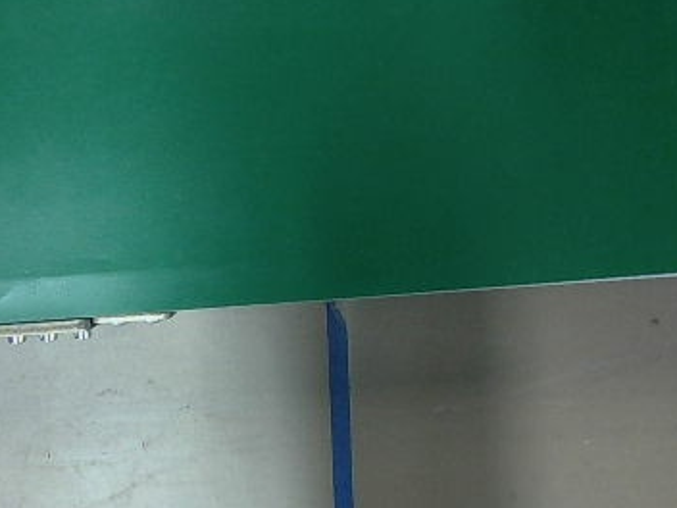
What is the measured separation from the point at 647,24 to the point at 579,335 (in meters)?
0.156

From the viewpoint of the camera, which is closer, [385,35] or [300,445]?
[385,35]

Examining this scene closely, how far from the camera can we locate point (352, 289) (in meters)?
0.386

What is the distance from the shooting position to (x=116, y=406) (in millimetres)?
454

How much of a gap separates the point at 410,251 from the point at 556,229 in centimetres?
6.3

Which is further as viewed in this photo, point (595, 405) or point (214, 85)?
point (595, 405)

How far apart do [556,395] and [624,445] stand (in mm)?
45

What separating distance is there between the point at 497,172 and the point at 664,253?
0.080m

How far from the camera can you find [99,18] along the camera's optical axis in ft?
1.238

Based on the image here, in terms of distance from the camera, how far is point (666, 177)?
1.294 ft

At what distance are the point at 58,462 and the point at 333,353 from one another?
0.154 metres

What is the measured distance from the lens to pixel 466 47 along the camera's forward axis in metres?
0.388

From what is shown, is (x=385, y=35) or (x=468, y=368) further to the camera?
(x=468, y=368)

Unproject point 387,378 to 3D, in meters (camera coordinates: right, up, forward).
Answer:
(0.025, -0.064, 0.461)

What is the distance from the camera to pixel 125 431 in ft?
1.493

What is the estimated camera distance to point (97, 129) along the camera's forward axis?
37.9 cm

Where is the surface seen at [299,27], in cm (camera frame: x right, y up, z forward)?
(-1.7, 9.5, 38.4)

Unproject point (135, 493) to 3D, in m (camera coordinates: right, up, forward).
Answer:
(-0.106, -0.125, 0.458)

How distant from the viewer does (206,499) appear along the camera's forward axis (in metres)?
0.461

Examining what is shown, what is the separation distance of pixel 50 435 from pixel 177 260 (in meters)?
0.140

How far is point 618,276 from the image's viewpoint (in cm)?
39.3
